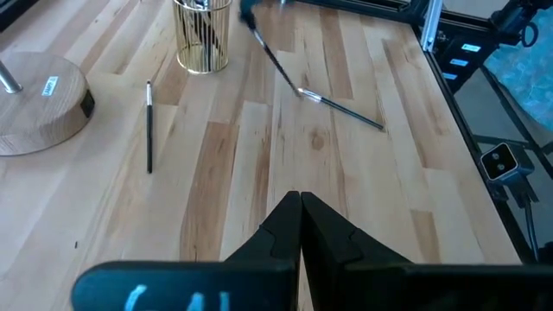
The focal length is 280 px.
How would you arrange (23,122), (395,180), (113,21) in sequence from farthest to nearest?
(113,21) → (395,180) → (23,122)

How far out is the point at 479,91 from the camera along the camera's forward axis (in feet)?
7.695

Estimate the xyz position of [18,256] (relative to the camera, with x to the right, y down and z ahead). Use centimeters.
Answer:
(-23.6, 8.9, 25.1)

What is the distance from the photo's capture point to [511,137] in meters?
2.033

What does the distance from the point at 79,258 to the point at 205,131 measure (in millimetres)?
193

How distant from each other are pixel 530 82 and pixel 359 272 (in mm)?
3248

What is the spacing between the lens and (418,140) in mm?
431

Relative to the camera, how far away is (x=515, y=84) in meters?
2.523

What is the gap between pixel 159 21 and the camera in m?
0.494

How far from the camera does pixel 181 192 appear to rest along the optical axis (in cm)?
31.5

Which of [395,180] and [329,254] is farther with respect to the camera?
[395,180]

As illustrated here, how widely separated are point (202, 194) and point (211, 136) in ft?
0.285

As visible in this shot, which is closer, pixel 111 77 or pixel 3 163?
pixel 3 163

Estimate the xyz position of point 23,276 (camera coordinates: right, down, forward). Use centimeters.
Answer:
(-22.4, 10.4, 24.4)

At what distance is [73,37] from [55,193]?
0.277 meters

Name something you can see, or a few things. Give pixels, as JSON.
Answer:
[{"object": "thin dark brush", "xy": [276, 63]}]

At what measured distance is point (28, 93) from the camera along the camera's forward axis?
312 mm

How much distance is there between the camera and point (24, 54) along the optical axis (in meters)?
0.345
